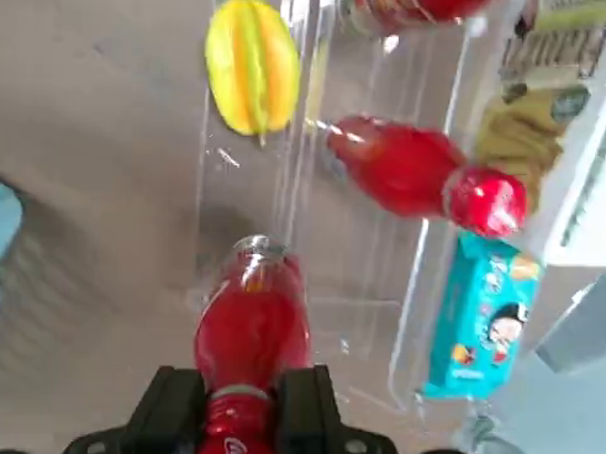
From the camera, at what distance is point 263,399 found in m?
0.131

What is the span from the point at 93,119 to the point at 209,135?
0.098 metres

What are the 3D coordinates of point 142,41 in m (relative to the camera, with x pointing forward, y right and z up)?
(0.387, -0.132, 0.153)

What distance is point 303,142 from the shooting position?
0.440 meters

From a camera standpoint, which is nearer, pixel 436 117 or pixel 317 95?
pixel 317 95

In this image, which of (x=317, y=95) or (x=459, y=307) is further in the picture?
(x=317, y=95)

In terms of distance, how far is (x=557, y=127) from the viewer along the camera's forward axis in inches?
9.14

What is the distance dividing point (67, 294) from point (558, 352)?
3.273ft

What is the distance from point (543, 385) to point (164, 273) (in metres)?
0.964

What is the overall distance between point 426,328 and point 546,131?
0.522 feet

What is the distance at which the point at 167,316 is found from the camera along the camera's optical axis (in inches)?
17.98

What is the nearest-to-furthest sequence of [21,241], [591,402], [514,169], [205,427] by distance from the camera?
1. [205,427]
2. [514,169]
3. [21,241]
4. [591,402]

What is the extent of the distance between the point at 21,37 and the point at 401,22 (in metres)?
0.296

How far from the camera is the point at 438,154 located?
0.776ft

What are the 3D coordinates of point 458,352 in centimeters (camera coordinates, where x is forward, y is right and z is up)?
(30.7, 9.9, -8.0)

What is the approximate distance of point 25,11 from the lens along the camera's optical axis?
36.3 cm

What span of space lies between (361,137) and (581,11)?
12.6 centimetres

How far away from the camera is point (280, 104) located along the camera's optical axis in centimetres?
37.3

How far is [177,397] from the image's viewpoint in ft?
0.393

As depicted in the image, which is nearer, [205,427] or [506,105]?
[205,427]

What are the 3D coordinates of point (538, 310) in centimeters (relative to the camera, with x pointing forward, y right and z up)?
(55.2, 26.6, -9.5)

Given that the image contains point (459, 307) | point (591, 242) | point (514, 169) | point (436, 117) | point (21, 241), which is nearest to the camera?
point (591, 242)

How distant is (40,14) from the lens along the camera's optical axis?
36.6 cm
